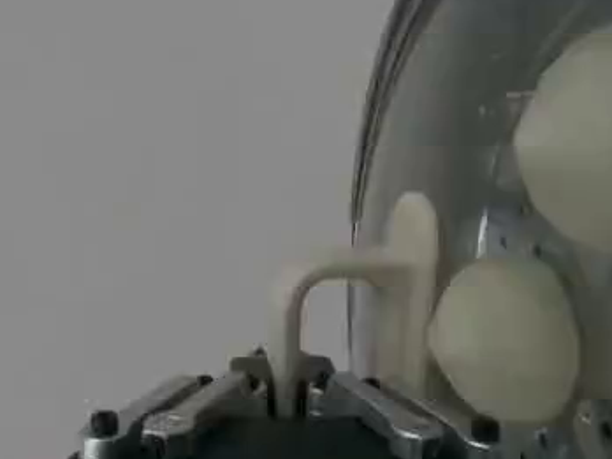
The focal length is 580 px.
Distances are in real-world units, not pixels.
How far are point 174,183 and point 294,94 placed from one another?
143mm

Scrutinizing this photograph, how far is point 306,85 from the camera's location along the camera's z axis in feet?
1.823

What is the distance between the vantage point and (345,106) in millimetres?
489

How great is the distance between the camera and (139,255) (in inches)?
21.63

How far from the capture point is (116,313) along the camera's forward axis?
1.818 feet

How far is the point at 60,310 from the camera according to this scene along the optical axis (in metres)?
0.540

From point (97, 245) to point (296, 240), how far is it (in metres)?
0.194

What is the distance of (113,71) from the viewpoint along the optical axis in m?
0.512

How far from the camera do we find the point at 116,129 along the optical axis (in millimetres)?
522

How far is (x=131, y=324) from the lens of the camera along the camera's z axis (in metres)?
0.559

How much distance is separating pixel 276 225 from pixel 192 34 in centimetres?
19.9

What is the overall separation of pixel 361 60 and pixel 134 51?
210 mm

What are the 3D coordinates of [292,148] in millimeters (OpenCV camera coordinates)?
(-14, -79, 565)

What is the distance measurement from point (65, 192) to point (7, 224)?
0.061 m

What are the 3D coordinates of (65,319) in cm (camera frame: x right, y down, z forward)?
(-23.3, 8.7, 54.3)

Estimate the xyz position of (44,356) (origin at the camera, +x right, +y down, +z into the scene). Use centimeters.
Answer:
(-25.5, 12.3, 54.4)

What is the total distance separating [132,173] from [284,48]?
185mm

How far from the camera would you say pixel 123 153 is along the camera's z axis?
0.528 m
